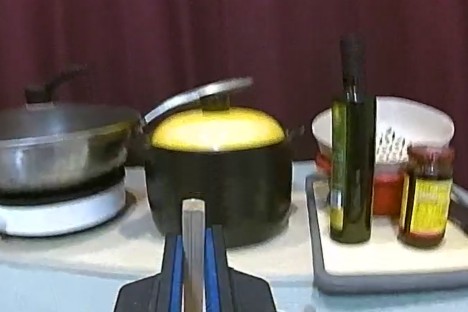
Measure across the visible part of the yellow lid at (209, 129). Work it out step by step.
Physical span ≈ 18.0 cm
Edge pixels: (154, 131), (282, 128)
Apparent span = sqrt((282 - 154)^2 + (131 - 128)^2) = 128 px
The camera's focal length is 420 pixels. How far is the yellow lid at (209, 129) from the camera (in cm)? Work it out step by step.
Depth = focal length * physical span / apparent span = 420 * 18.0 / 128 = 59.1 cm
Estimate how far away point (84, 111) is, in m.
0.663
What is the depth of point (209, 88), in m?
0.725
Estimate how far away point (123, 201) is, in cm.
69.2
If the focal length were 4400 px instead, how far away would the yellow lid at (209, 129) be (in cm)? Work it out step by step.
Depth = focal length * physical span / apparent span = 4400 * 18.0 / 128 = 618.8 cm
